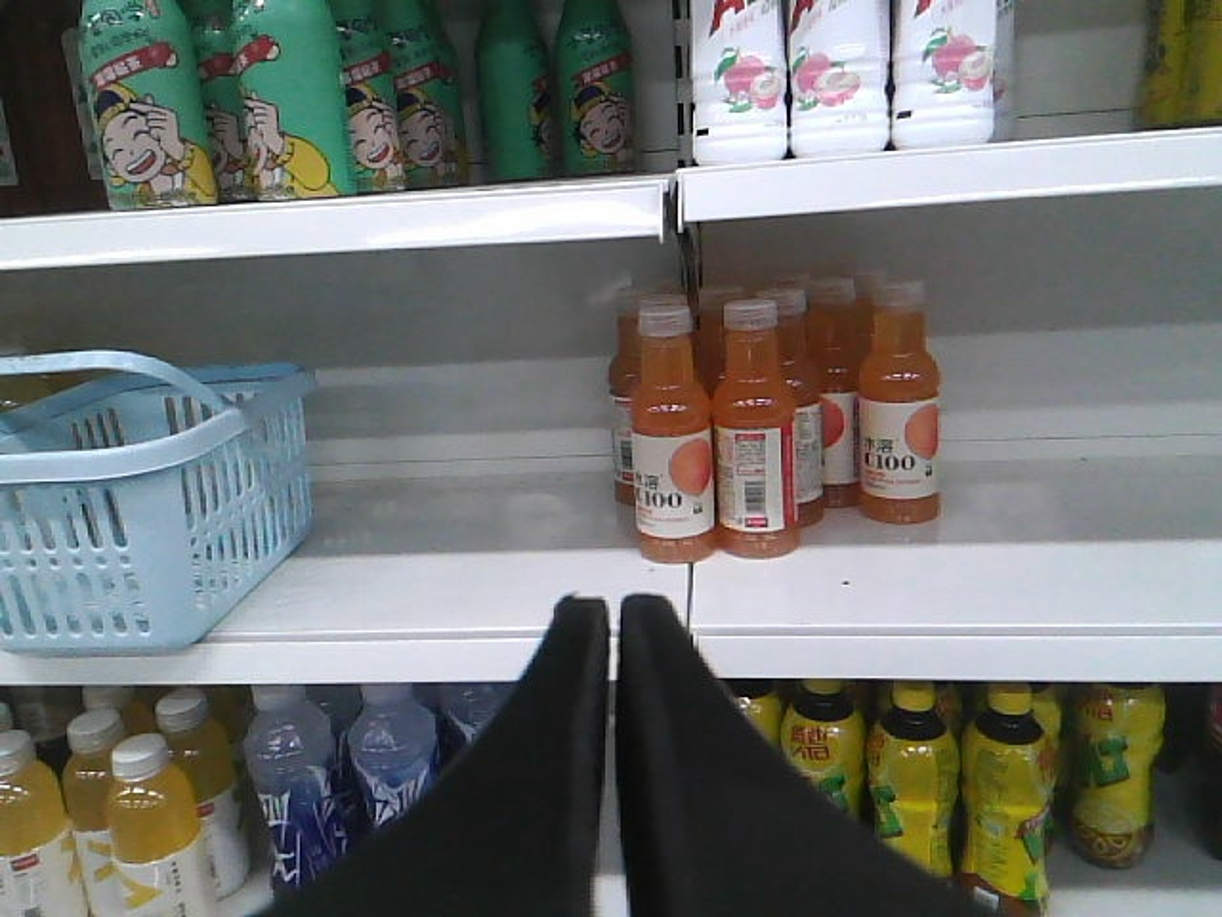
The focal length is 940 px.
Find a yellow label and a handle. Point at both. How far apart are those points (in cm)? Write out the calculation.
Yellow label: at (913, 772), depth ~ 70.3 cm
Handle: at (73, 362), depth ~ 59.5 cm
Difference across the image ~ 63.3 cm
Depth difference = 70.3 - 59.5 = 10.8 cm
Straight-line distance = sqrt(difference across the image**2 + depth difference**2) = sqrt(63.3**2 + 10.8**2) = 64.2 cm
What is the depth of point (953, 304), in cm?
88.1
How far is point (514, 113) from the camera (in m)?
0.81
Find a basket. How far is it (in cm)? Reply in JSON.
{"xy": [155, 482], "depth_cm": 60.5}
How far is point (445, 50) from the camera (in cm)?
79.1
